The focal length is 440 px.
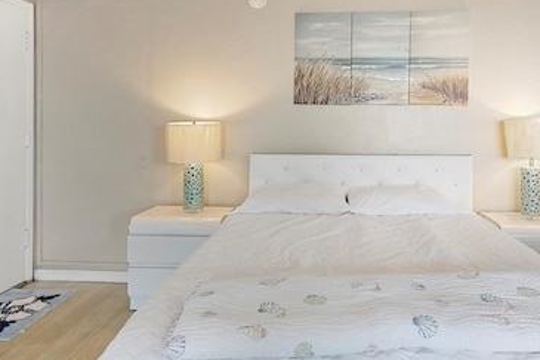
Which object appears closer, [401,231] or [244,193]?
[401,231]

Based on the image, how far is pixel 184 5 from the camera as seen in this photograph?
3.25 m

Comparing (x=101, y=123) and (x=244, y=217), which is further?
(x=101, y=123)

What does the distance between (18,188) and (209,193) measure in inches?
54.0

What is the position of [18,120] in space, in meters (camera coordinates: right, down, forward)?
(-1.80, -0.45, 3.42)

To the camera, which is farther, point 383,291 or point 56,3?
point 56,3

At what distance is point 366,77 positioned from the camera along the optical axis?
3.03 metres

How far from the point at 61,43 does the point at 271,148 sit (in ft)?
5.88

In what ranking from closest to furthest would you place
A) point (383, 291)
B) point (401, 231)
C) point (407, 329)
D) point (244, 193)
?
point (407, 329) < point (383, 291) < point (401, 231) < point (244, 193)

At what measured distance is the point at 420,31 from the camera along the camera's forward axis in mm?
2913

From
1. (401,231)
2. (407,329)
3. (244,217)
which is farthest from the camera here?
(244,217)

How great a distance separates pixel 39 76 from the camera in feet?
11.5

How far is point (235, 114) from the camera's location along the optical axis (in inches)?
129

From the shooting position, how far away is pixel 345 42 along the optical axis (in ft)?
9.93

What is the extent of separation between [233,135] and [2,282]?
6.14 feet

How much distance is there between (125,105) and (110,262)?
1184mm

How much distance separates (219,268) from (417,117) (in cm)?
190

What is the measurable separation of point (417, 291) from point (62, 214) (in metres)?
2.99

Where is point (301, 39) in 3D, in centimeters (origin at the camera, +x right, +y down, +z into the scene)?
(23, -103, 309)

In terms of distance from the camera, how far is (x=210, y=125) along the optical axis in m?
3.08

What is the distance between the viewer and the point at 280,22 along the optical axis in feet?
10.2

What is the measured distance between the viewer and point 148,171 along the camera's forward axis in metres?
3.44

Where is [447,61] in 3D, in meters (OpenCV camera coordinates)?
(1.27, -0.85, 2.91)
